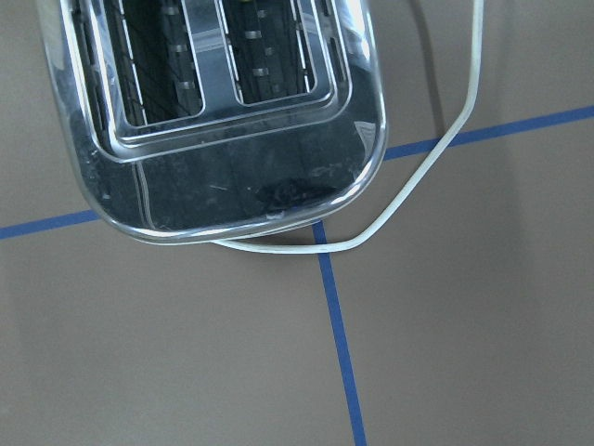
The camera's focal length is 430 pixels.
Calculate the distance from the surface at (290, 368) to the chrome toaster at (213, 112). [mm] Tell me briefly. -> Roughly 255mm in a straight line.
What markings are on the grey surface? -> The grey surface has straight blue lines that meet roughly at a right angle.
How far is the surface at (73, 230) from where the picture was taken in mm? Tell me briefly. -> Looks like 387mm.
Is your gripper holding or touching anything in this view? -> No gripper fingers are visible, and nothing can be seen being held or touched.
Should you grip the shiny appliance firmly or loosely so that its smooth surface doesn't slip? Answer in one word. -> Firmly
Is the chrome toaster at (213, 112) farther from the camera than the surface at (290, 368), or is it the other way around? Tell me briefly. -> I think the surface at (290, 368).
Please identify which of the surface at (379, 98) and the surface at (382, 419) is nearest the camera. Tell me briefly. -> The surface at (379, 98) is closest.
